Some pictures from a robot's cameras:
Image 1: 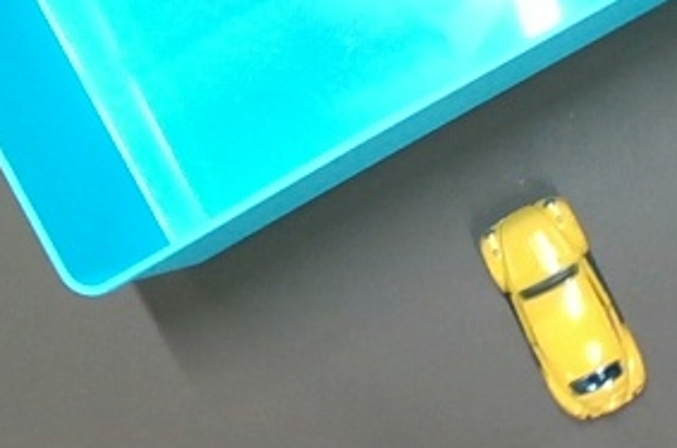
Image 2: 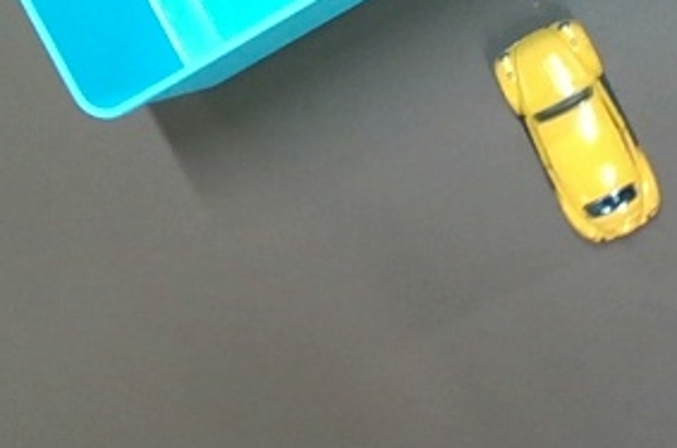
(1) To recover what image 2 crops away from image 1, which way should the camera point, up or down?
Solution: up
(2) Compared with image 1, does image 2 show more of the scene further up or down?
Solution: down
